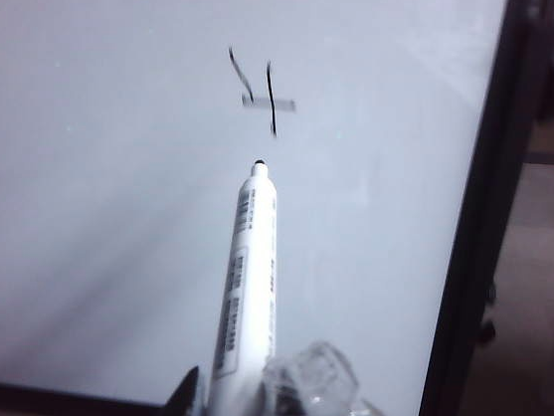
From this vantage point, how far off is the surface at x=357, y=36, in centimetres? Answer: roughly 35.0 cm
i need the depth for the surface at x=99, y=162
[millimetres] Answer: roughly 433 mm
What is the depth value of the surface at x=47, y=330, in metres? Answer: roughly 0.555 m
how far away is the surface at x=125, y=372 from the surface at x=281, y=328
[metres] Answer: roughly 0.217 m
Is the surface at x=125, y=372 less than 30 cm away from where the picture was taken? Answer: no
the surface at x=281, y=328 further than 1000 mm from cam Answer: no
